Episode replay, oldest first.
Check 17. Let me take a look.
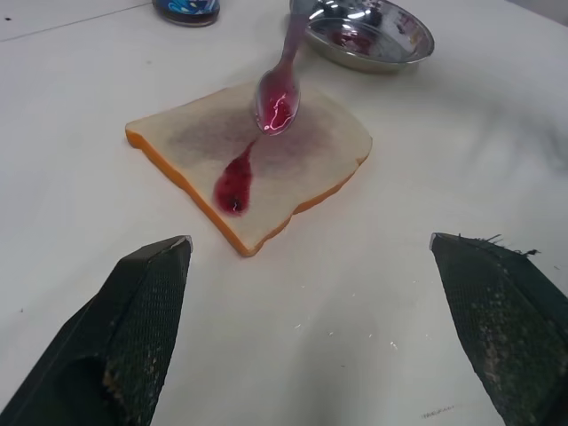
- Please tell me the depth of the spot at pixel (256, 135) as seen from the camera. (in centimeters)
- 21.7 centimetres.
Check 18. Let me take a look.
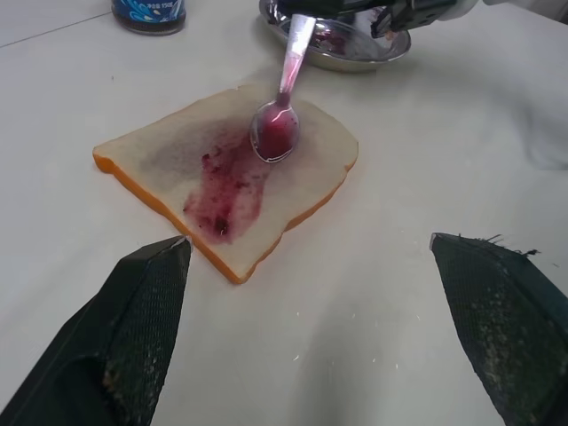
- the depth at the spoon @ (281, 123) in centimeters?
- 20.4 centimetres.
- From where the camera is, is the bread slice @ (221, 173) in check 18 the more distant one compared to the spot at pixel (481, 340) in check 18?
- Yes.
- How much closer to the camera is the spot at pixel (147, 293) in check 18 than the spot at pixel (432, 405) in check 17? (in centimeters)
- 8.0 centimetres.
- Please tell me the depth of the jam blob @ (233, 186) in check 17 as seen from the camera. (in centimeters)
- 18.9 centimetres.
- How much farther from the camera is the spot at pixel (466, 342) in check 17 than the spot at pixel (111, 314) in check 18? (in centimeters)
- 2.2 centimetres.
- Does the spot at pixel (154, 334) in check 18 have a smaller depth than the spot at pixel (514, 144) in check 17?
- Yes.
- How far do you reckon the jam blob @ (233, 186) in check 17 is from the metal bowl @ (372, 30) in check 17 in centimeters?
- 27.2 centimetres.
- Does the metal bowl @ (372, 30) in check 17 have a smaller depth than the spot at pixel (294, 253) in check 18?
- No.
